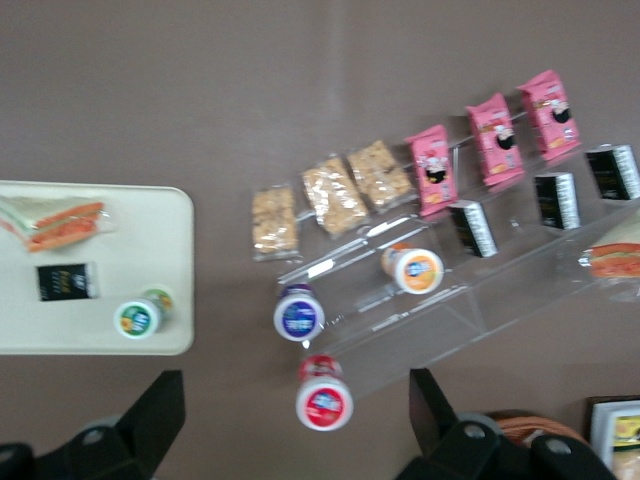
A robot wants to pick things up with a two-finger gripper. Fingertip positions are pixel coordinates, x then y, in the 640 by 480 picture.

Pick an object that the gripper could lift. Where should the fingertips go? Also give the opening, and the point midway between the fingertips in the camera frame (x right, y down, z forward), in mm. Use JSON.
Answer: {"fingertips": [[267, 313], [328, 309]], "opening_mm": 78, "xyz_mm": [-33, 89, 484]}

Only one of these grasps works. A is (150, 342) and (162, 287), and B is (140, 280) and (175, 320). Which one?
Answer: A

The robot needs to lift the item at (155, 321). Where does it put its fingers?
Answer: [[127, 293], [162, 334]]

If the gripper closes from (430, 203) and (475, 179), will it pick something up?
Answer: No

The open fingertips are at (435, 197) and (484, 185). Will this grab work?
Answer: No

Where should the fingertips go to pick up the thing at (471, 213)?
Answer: [[440, 230], [497, 229]]

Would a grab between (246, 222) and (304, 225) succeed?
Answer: Yes

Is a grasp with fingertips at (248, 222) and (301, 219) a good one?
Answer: Yes

